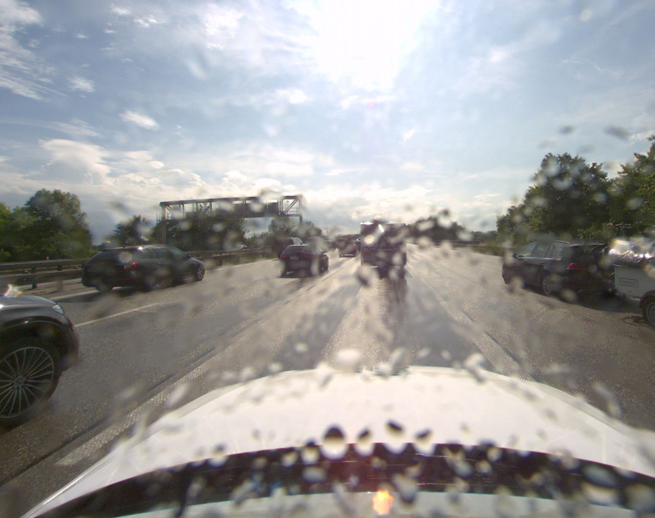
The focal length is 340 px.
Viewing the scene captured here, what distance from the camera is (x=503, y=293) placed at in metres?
8.55

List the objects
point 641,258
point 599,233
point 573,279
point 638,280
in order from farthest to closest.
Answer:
point 599,233 → point 573,279 → point 638,280 → point 641,258

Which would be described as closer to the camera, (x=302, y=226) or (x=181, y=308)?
(x=181, y=308)

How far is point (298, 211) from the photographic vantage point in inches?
1962

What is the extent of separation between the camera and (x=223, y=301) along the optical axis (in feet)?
30.4

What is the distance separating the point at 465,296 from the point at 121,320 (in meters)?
7.77

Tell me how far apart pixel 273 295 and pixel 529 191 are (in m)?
32.6

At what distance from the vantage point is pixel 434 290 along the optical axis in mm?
9499

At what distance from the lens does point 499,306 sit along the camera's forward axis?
23.0 feet

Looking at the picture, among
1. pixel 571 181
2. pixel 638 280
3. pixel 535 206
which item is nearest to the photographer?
pixel 638 280

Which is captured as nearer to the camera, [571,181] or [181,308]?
[181,308]

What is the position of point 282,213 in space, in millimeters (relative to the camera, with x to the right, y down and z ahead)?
(-6071, -6393, 49314)

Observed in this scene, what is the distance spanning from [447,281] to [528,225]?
25.0 metres

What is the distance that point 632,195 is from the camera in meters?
20.0

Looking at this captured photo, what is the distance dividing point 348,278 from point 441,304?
6.78 m

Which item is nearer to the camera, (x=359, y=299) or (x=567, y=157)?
(x=359, y=299)

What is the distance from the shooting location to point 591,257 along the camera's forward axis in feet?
22.0

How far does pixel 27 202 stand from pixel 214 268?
3471cm

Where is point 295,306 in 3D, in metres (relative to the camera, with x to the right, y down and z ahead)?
(-0.70, 1.10, 8.41)

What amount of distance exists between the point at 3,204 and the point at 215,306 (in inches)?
2191

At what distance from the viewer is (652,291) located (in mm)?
4907

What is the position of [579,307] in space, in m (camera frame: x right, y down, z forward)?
(5.30, 1.03, 6.52)

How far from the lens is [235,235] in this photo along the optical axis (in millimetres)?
82634
